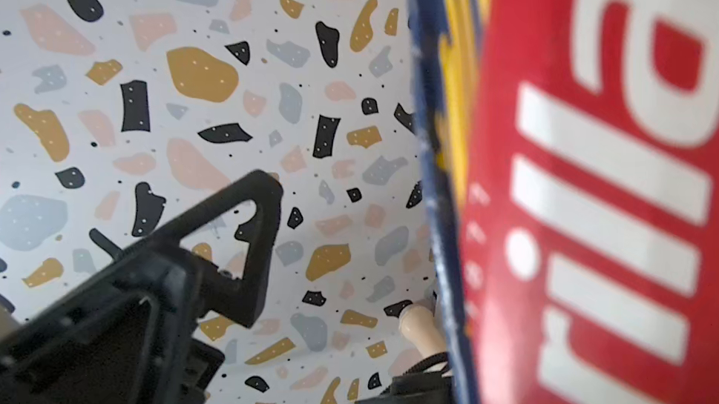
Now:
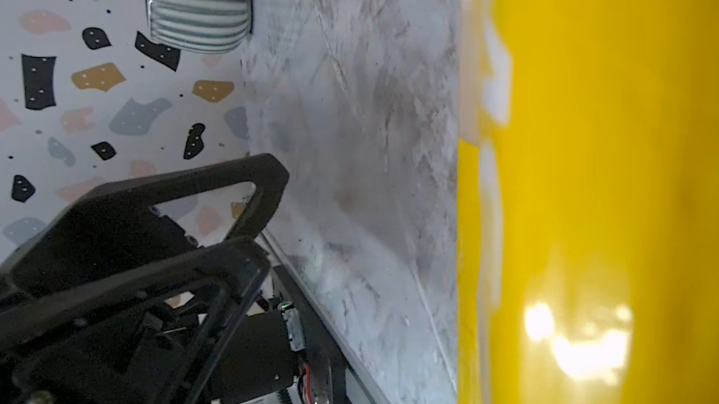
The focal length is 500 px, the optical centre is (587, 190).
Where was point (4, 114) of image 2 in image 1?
[298, 160]
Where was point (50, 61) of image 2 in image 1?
[336, 122]
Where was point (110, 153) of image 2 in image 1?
[358, 197]
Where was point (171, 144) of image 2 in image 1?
[398, 195]
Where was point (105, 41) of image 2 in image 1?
[375, 109]
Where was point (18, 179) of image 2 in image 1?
[295, 211]
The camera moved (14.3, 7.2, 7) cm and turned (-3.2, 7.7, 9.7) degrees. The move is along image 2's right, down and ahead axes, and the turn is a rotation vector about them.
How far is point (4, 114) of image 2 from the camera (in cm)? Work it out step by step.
In image 1: (298, 160)
Lens distortion: small
With the camera's turn undone = (298, 160) rotated by (3.2, -7.7, -9.7) degrees = (196, 188)
Shift in x = 196 - 4 = 192 px
Pixels from centre = 196 - 587 = -391 px
Depth = (focal length · move right - pixels from centre · move ahead) / shift = (500 · 14.3 - (-391) · 7) / 192 = (7150 - (-2737)) / 192 = 9887 / 192 = 51.5 cm
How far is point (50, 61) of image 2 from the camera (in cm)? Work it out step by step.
In image 1: (336, 122)
Lens distortion: small, but non-square pixels can throw off triangulation
Estimated depth ≈ 51.9 cm
